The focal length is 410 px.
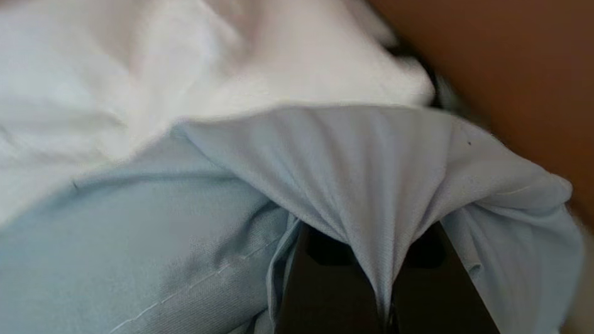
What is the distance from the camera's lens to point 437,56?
77.7 centimetres

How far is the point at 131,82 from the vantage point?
2.602 ft

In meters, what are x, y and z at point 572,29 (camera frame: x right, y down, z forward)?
(0.304, -0.152, 0.416)

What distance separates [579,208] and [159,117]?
2.094 feet

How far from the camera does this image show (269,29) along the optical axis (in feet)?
2.274

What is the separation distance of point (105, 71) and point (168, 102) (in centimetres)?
19.6

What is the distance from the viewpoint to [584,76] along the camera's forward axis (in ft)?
1.340

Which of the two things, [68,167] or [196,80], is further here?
[68,167]

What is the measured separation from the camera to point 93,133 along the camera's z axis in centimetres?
90.0

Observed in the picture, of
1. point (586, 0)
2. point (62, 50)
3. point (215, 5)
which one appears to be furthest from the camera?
point (62, 50)

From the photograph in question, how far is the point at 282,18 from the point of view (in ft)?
2.348

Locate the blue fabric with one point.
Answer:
[368, 172]

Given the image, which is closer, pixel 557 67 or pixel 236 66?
pixel 557 67

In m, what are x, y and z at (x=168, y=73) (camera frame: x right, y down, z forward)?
(-0.205, -0.150, 0.666)

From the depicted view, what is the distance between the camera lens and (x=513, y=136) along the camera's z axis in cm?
55.9

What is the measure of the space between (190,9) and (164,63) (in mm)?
100

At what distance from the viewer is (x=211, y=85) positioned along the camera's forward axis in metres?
0.653

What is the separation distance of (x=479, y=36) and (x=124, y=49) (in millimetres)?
678
